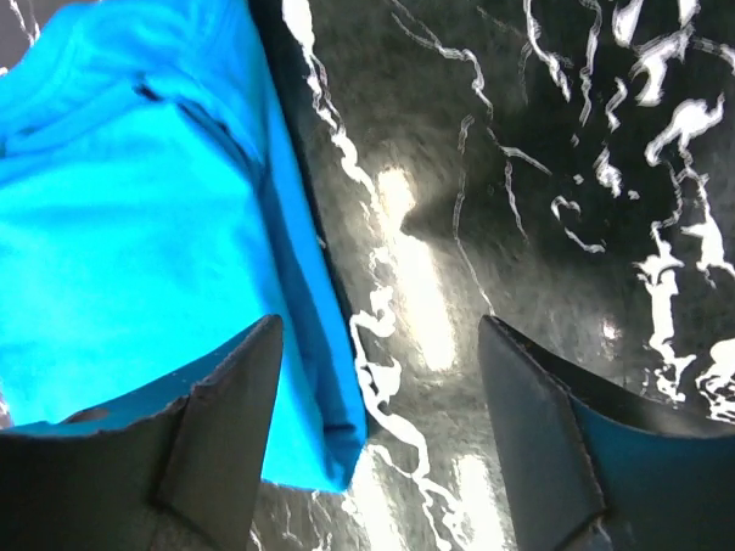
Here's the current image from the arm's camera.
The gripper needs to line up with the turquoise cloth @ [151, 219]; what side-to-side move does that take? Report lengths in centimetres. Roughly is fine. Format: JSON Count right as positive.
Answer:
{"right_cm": -10}
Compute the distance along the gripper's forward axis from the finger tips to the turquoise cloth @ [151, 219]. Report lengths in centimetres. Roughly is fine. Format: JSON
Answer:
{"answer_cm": 6}
